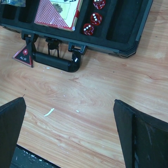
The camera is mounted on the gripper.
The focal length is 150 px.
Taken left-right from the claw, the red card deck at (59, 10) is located 0.025 m to the left.
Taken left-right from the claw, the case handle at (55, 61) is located 0.036 m to the left.
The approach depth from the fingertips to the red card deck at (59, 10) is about 0.214 m.
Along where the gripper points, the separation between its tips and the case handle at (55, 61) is 0.167 m.
